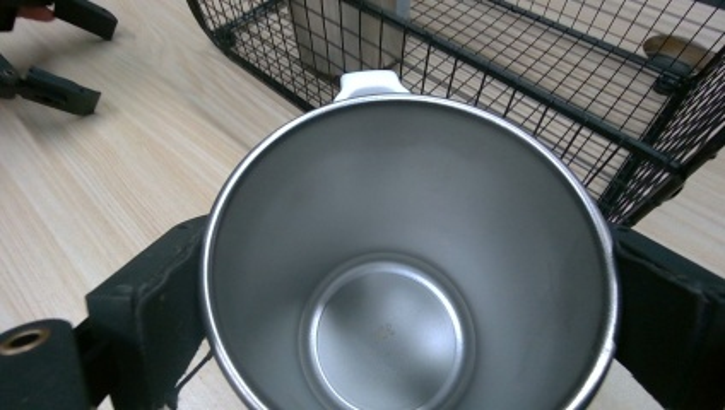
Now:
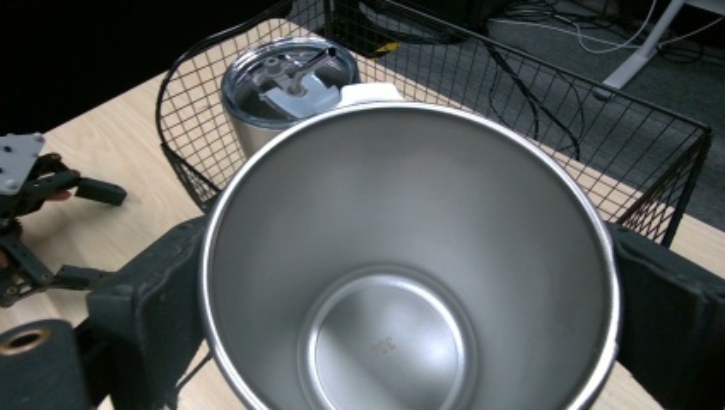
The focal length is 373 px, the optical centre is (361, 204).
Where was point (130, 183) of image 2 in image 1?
[122, 18]
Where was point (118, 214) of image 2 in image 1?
[109, 48]
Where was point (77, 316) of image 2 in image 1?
[58, 141]
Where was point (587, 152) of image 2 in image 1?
hidden
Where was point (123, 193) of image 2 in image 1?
[113, 20]
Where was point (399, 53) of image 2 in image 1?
out of view
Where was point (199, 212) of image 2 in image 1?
[204, 45]
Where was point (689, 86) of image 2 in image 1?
out of view
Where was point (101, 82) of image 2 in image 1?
out of view
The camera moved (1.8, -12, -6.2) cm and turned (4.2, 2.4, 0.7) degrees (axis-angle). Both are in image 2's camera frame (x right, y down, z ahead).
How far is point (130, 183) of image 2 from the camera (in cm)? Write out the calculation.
In image 1: (122, 18)
Lens distortion: small
Corrected for the turn = (122, 18) rotated by (-4.2, -2.4, -0.7) degrees = (106, 49)
Parallax in y = 49 - 183 = -134 px
Pixels from centre = 49 - 204 = -155 px
Depth = (focal length × move down - pixels from centre × move ahead) / parallax = (373 × (-12) - (-155) × (-6.2)) / (-134) = (-4476 - 961) / (-134) = -5437 / (-134) = 40.6 cm
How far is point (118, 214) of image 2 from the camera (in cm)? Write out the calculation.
In image 1: (109, 48)
Lens distortion: small
Corrected for the turn = (109, 48) rotated by (-4.2, -2.4, -0.7) degrees = (91, 78)
Parallax in y = 78 - 214 = -136 px
Pixels from centre = 78 - 204 = -126 px
Depth = (focal length × move down - pixels from centre × move ahead) / parallax = (373 × (-12) - (-126) × (-6.2)) / (-136) = (-4476 - 781.2) / (-136) = -5257.2 / (-136) = 38.7 cm
